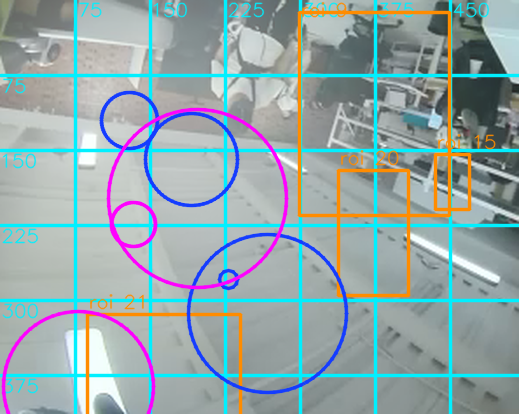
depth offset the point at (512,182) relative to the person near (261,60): 0.38 meters
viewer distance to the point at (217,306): 2.18 meters
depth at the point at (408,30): 2.32 meters
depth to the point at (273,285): 2.50 meters
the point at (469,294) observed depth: 2.53 meters
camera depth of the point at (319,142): 5.45 meters
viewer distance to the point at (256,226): 3.32 meters
